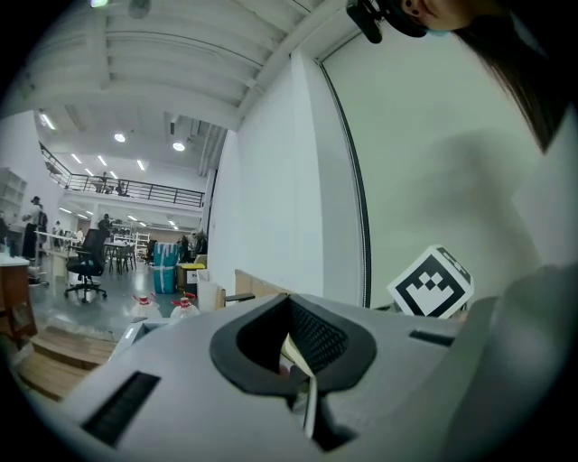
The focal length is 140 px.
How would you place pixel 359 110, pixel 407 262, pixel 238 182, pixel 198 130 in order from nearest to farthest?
pixel 407 262
pixel 359 110
pixel 238 182
pixel 198 130

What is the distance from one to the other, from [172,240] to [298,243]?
265.34 inches

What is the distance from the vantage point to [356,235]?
44.3 cm

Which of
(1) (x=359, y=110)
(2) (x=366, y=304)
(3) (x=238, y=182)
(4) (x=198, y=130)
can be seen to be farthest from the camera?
(4) (x=198, y=130)

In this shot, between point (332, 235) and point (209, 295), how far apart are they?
1.438m

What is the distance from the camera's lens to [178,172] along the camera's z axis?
17.046ft

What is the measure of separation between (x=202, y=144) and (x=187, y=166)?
5.424 ft

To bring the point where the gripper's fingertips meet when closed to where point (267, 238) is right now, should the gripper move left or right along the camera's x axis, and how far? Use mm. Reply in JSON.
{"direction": "left", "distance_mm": 91}

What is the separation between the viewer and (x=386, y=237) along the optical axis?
38.9cm

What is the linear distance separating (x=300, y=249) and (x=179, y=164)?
7971mm

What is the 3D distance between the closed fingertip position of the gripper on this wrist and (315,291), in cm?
23.9

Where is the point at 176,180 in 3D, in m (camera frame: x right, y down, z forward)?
(-5.210, -2.242, 5.149)

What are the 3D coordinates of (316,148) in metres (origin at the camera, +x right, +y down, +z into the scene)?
(0.085, -0.237, 0.363)

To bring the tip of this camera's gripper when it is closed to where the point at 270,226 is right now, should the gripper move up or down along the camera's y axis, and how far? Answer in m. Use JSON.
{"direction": "up", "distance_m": 0.060}

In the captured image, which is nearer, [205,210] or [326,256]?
[326,256]

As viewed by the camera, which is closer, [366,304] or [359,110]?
[366,304]

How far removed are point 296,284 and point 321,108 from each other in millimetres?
675

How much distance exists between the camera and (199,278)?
145.8cm

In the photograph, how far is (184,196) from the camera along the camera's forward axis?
5.394m

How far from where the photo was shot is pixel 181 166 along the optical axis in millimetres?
5398

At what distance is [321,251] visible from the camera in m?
0.321

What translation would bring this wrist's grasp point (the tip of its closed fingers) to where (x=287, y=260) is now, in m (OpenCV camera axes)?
(-0.008, 0.051, 0.327)

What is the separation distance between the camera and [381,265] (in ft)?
1.280

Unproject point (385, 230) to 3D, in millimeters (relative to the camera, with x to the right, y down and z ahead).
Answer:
(324, 7, 396)

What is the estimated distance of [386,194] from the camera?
1.311 feet

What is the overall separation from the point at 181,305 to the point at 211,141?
19.735 ft
